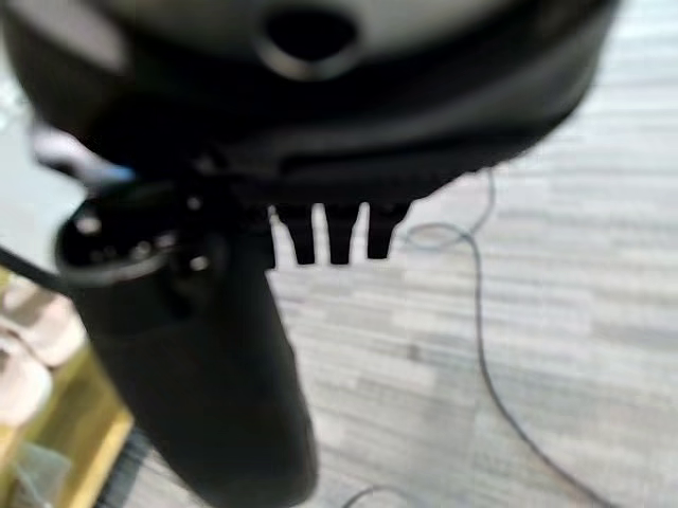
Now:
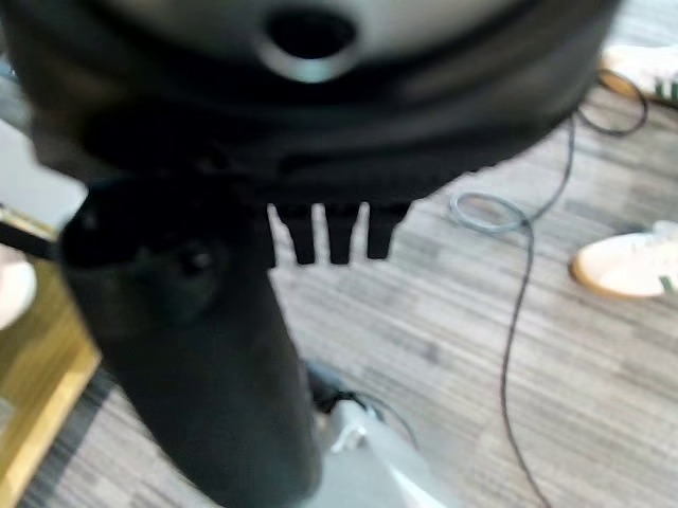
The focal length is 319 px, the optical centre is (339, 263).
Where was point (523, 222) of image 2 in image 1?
[465, 236]
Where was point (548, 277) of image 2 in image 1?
[498, 271]
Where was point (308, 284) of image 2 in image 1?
[302, 322]
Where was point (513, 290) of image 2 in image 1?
[471, 287]
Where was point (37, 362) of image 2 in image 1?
[86, 422]
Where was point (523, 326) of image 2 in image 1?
[488, 313]
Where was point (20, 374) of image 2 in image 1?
[71, 435]
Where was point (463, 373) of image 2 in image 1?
[445, 364]
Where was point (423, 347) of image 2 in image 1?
[405, 351]
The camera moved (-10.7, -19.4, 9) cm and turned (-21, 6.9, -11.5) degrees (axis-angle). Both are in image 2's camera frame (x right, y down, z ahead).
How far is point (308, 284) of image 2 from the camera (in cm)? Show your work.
In image 1: (302, 322)
Lens distortion: small
Without the rotation = (302, 322) rotated by (21, -6.9, 11.5) degrees = (262, 192)
Disparity in y = 192 - 284 = -92 px
Pixels from centre = 192 - 263 = -71 px
Depth = (focal length · move down - pixels from centre · move ahead) / disparity = (319 · (-19.4) - (-71) · 9) / (-92) = (-6188.6 - (-639)) / (-92) = -5549.6 / (-92) = 60.3 cm
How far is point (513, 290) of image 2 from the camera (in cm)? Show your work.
In image 1: (471, 287)
Lens distortion: small
Without the rotation = (471, 287) rotated by (21, -6.9, 11.5) degrees = (435, 192)
Disparity in y = 192 - 290 = -98 px
Pixels from centre = 192 - 263 = -71 px
Depth = (focal length · move down - pixels from centre · move ahead) / disparity = (319 · (-19.4) - (-71) · 9) / (-98) = (-6188.6 - (-639)) / (-98) = -5549.6 / (-98) = 56.6 cm
